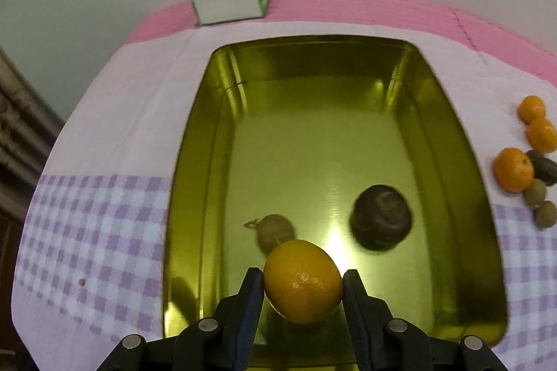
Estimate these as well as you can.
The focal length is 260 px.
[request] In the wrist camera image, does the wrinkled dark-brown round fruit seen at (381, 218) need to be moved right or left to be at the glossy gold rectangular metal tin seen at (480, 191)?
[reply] Right.
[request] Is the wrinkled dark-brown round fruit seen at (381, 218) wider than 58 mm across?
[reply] Nope.
